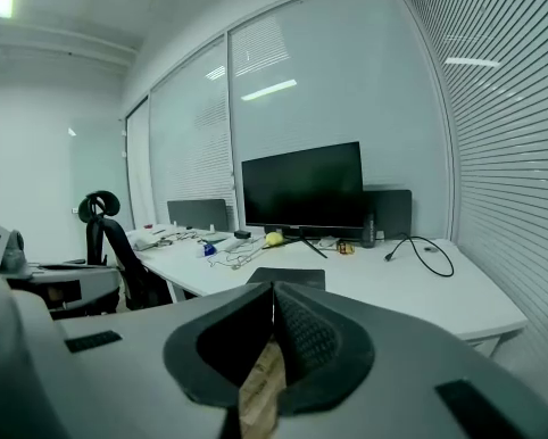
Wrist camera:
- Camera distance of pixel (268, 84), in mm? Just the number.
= 879
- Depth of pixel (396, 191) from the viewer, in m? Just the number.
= 0.674
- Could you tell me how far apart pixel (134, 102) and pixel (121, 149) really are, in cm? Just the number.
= 74.8
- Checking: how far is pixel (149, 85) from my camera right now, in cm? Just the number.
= 146.9
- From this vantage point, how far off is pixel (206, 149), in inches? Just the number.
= 48.3
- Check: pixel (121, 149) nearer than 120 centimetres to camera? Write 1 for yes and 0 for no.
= 0
